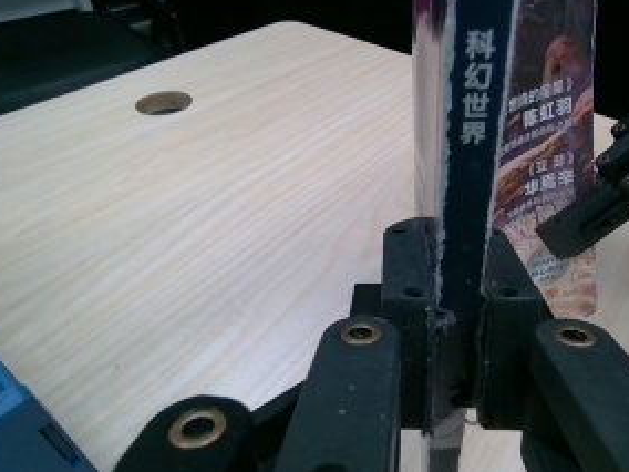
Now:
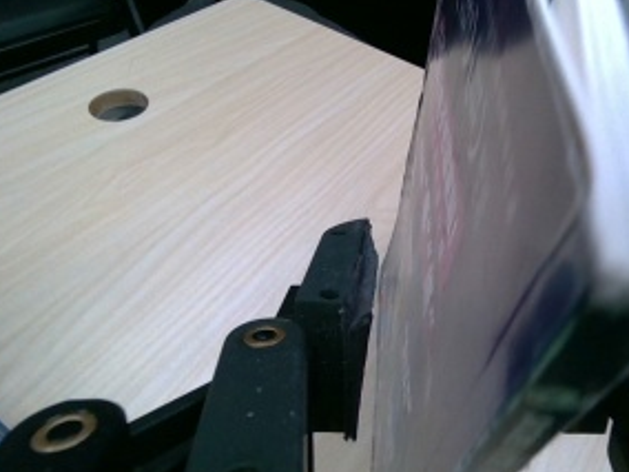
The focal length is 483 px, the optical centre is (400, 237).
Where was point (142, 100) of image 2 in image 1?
[186, 100]
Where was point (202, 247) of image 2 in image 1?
[235, 216]
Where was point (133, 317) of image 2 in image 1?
[159, 277]
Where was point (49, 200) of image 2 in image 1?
[88, 177]
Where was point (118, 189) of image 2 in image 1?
[155, 168]
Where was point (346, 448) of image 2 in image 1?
hidden
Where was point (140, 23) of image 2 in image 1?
hidden
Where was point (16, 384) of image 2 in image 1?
[31, 336]
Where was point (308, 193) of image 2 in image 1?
[346, 171]
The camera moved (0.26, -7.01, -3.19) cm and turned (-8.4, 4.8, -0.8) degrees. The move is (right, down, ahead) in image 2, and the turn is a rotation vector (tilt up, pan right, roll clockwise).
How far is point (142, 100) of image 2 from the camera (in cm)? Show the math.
In image 1: (186, 100)
Lens distortion: small
With the camera's turn undone = (186, 100) rotated by (8.4, -4.8, 0.8) degrees = (124, 8)
Parallax in y = 8 - 100 = -92 px
Pixels from centre = 8 - 237 = -229 px
Depth = (focal length * move down - pixels from centre * move ahead) / parallax = (483 * (-7.01) - (-229) * (-3.19)) / (-92) = (-3385.83 - 730.51) / (-92) = -4116.34 / (-92) = 44.7 cm
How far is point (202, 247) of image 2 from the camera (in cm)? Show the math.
In image 1: (235, 216)
Lens distortion: small
With the camera's turn undone = (235, 216) rotated by (8.4, -4.8, 0.8) degrees = (186, 139)
Parallax in y = 139 - 247 = -108 px
Pixels from centre = 139 - 237 = -98 px
Depth = (focal length * move down - pixels from centre * move ahead) / parallax = (483 * (-7.01) - (-98) * (-3.19)) / (-108) = (-3385.83 - 312.62) / (-108) = -3698.45 / (-108) = 34.2 cm
